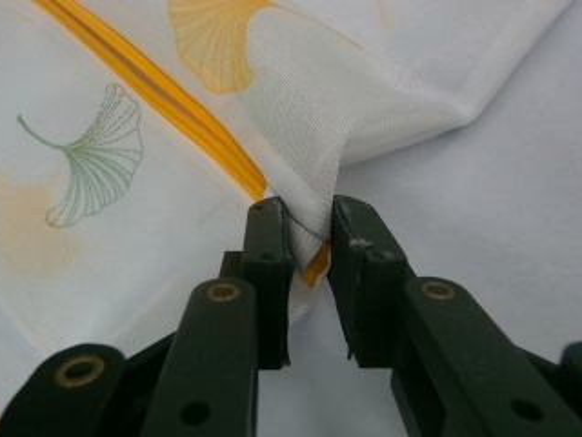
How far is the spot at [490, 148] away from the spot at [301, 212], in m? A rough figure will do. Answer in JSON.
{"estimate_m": 0.06}
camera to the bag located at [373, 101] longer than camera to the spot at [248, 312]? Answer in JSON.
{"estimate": true}
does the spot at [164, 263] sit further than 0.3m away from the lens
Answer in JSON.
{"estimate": false}
